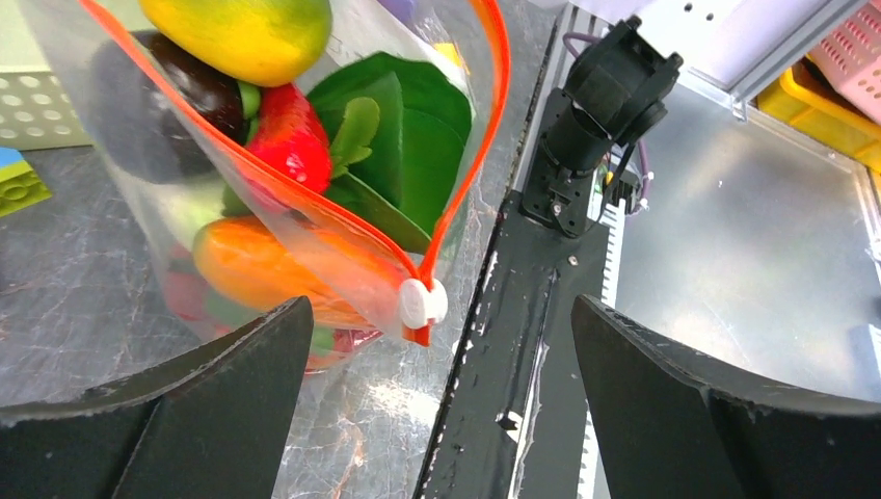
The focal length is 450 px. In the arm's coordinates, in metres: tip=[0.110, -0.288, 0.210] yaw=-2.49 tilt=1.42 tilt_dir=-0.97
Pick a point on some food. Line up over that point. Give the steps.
Food: pixel (258, 38)
Going straight down, the gripper lands at: (441, 307)
Offset right in the image ≈ -0.075 m
Offset up in the image ≈ 0.095 m
Image right, in the arm's axes = (cos(yaw), sin(yaw)) = (cos(-2.49), sin(-2.49)) = (-0.795, -0.606)
Image up, in the arm's axes = (-sin(yaw), cos(yaw)) = (0.606, -0.795)
Move = offset right × image right + offset up × image up = -0.075 × (-0.795, -0.606) + 0.095 × (0.606, -0.795) = (0.117, -0.030) m
Target = tip + move = (0.110, -0.288) + (0.117, -0.030) = (0.227, -0.318) m
Length of the move = √(0.117² + (-0.030)²) = 0.121 m
Lined up already (within 0.02 m)? 0.121 ≥ 0.02, so no
